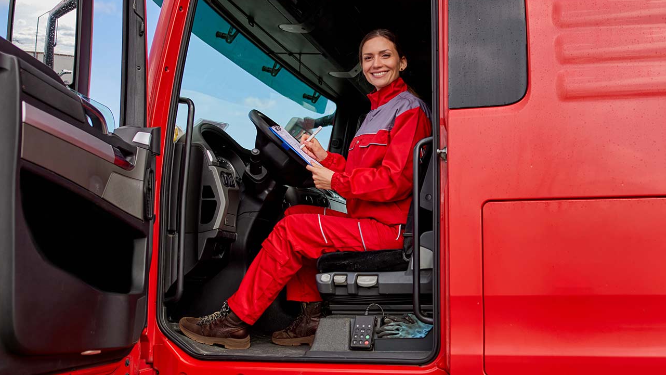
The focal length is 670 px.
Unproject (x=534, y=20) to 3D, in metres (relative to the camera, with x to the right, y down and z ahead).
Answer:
(0.62, -0.52, 2.01)

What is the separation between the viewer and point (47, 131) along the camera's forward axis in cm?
180

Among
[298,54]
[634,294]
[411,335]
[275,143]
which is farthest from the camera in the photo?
[298,54]

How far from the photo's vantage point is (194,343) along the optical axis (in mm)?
2517

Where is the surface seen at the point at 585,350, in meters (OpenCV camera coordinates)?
(0.72, 0.46, 1.86)

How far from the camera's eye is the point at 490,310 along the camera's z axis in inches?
76.7

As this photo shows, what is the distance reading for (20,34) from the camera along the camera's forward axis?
2.05m

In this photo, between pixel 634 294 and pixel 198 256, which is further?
pixel 198 256

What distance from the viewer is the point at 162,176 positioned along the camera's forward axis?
2442 millimetres

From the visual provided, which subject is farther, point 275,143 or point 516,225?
point 275,143

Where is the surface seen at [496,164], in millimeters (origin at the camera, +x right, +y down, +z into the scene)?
(490, -68, 1965)

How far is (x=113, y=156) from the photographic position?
6.75 feet

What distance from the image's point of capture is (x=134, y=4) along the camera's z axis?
244cm

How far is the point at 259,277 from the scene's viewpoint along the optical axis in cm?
274

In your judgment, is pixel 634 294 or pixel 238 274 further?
pixel 238 274

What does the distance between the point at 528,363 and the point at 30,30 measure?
1.75 m

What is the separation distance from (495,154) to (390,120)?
86cm

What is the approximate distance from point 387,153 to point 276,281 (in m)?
0.67

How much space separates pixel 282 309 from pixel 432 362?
1243 mm

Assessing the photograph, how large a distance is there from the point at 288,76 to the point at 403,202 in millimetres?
1434

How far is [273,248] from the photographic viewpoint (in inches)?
107

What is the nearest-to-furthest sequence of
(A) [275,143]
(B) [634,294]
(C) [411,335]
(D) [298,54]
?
(B) [634,294], (C) [411,335], (A) [275,143], (D) [298,54]

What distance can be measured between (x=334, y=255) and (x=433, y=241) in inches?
21.5
